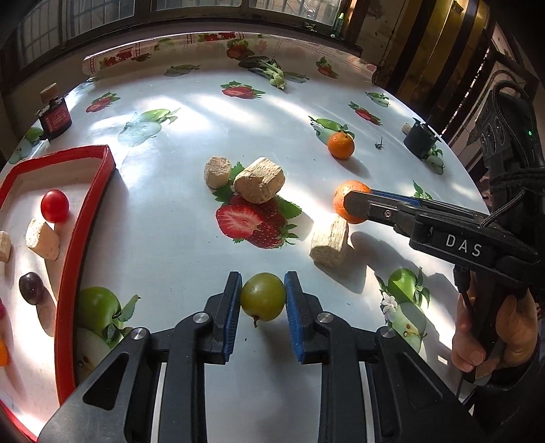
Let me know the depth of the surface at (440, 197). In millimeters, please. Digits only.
265
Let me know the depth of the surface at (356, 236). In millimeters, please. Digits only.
186
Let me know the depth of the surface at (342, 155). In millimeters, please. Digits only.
237
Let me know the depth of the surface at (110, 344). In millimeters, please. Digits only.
100
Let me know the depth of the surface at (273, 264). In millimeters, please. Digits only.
158
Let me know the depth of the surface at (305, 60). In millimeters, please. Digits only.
471
